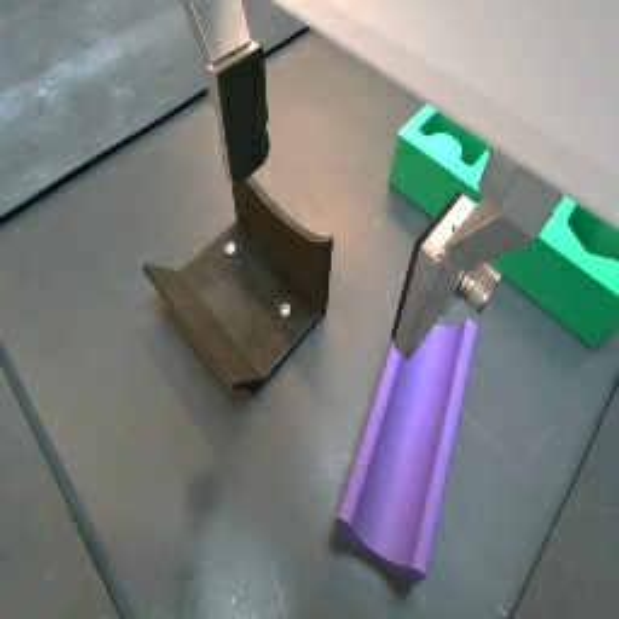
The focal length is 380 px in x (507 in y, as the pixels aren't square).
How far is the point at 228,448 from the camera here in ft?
0.946

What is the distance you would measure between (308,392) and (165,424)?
0.375 ft

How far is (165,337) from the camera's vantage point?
33.0 centimetres

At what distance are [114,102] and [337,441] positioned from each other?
0.379 meters

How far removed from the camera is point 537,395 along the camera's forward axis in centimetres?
31.0

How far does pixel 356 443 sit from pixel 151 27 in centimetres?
43.1

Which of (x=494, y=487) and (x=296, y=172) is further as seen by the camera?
(x=296, y=172)

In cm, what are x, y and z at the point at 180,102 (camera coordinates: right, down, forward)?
(-15.2, -19.3, 46.6)

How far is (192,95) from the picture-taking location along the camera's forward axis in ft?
1.553

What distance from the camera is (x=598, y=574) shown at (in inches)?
8.90

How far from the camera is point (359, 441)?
11.49 inches

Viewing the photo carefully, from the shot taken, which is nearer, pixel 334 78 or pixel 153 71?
pixel 153 71

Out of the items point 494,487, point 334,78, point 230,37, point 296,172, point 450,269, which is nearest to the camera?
point 450,269

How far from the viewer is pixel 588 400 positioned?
1.013 ft

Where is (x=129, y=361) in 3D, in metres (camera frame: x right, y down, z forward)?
(-0.147, 0.033, 0.320)

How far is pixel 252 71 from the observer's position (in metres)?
0.151

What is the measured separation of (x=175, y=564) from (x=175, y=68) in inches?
16.43

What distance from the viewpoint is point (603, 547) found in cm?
23.4

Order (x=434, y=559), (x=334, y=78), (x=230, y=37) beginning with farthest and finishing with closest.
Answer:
(x=334, y=78), (x=434, y=559), (x=230, y=37)

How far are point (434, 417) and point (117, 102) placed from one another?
0.421 m

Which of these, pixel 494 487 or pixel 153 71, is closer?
pixel 494 487

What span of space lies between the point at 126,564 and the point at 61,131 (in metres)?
0.345

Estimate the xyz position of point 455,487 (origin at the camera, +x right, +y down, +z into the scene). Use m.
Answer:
(0.113, 0.099, 0.277)
